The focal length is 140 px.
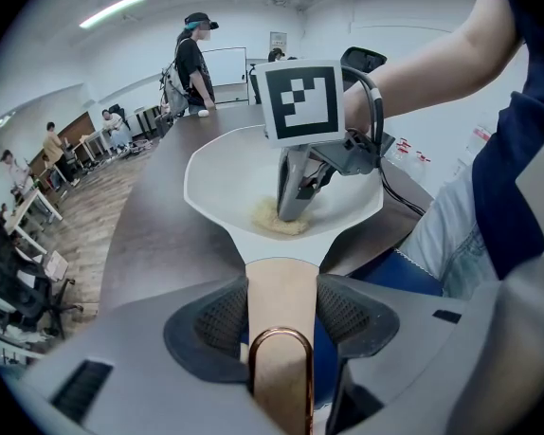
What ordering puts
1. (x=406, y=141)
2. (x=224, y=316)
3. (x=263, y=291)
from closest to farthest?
(x=224, y=316) < (x=263, y=291) < (x=406, y=141)

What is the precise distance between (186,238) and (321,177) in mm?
243

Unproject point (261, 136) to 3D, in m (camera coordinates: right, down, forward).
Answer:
(-0.027, -0.186, 0.303)

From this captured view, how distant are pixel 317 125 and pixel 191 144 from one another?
1.835 feet

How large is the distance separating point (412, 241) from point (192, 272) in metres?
0.42

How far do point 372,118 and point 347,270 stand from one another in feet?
0.68

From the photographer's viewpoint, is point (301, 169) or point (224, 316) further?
point (301, 169)

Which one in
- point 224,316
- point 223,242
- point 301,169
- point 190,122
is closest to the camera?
point 224,316

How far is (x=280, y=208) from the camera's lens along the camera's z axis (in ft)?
0.69

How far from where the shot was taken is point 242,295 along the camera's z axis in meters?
0.08

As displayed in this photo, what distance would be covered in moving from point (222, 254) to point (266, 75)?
9.05 inches

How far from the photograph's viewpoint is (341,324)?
0.07 metres

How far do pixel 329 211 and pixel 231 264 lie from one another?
18.8 cm

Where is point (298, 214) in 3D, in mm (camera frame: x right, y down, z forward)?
(38, -4, 206)

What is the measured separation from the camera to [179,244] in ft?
0.76

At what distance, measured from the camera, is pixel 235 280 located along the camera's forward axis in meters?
0.08

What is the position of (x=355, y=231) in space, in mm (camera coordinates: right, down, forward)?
(157, 29, 245)

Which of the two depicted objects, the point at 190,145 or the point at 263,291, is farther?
the point at 190,145

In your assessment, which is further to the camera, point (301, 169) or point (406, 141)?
point (406, 141)

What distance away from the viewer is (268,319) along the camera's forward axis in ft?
0.27

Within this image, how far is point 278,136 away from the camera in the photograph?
0.329ft

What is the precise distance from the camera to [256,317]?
83mm

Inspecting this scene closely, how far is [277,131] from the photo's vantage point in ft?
0.32
